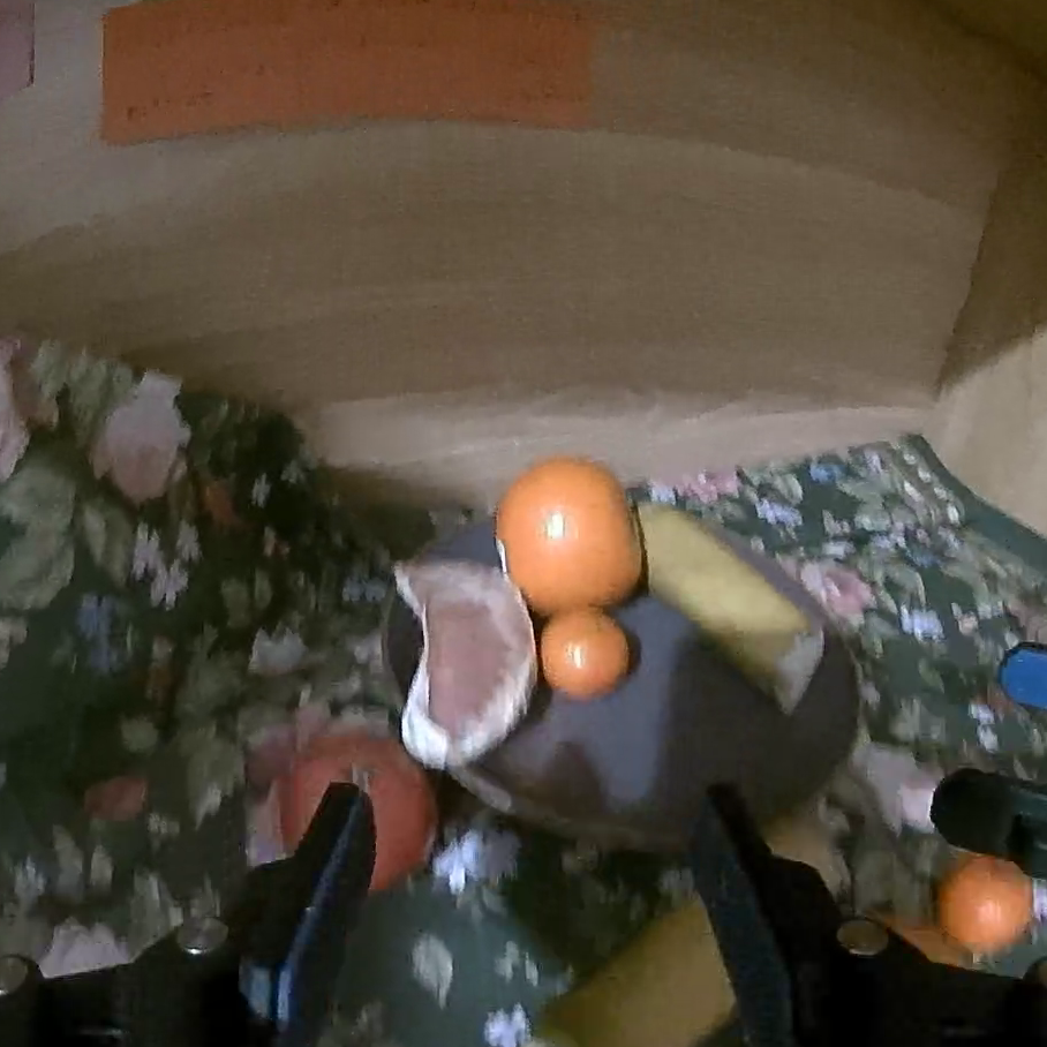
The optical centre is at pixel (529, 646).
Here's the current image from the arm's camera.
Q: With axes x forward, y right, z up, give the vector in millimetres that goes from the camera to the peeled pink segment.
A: (235, -21, -17)
